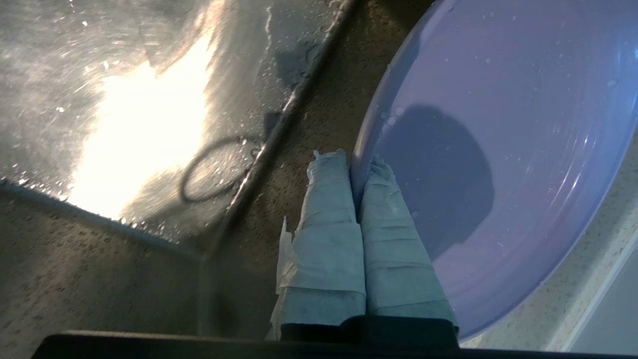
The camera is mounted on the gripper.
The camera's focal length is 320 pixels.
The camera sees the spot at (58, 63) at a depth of 31.9 centimetres.
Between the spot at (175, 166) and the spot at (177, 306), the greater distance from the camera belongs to the spot at (175, 166).
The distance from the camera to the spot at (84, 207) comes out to 34.4 centimetres.
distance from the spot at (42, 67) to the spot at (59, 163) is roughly 9.5 centimetres
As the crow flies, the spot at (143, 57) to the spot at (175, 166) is 12.0 centimetres.
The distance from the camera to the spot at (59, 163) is 33.2 centimetres.
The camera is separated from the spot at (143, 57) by 34.1 centimetres.
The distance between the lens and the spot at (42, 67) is 31.6 centimetres.
